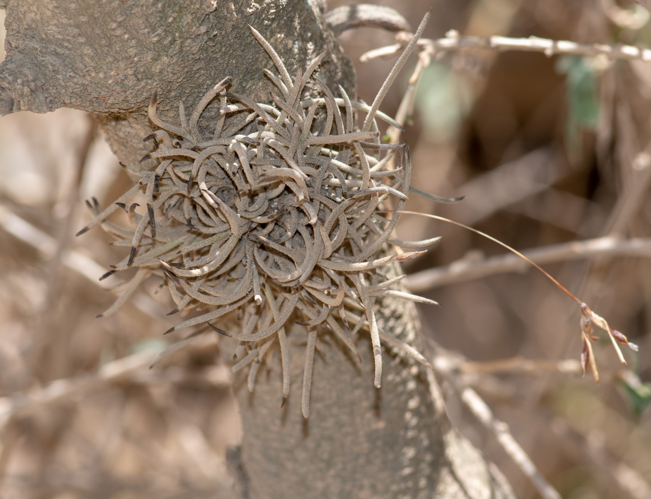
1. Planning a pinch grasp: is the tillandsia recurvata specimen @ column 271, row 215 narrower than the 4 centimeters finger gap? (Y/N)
N
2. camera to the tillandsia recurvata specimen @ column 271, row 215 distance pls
The camera is 237 millimeters from the tillandsia recurvata specimen @ column 271, row 215.
